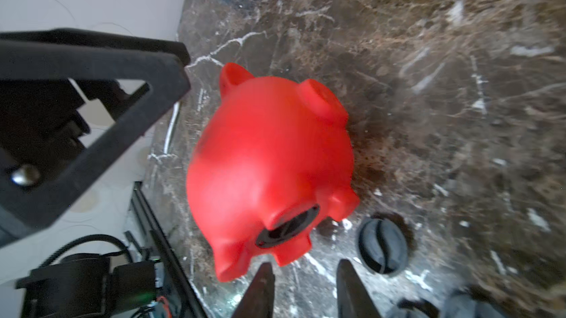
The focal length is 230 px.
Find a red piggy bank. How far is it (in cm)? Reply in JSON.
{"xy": [271, 167], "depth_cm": 11.3}
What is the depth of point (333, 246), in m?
0.179
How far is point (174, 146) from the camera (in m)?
0.440
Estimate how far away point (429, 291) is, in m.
0.133
